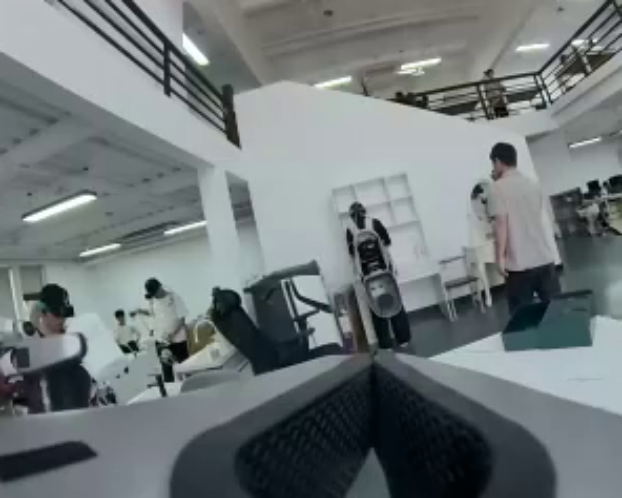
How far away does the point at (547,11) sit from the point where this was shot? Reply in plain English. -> I'd estimate 5.05 m.
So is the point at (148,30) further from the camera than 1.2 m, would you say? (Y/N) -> Y
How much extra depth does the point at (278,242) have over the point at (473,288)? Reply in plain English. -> It's 0.66 m deeper.
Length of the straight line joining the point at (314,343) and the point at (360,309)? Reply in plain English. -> Estimated: 1.05 m.
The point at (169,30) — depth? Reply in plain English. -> 3.16 m.
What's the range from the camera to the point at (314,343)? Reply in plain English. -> About 2.85 m.
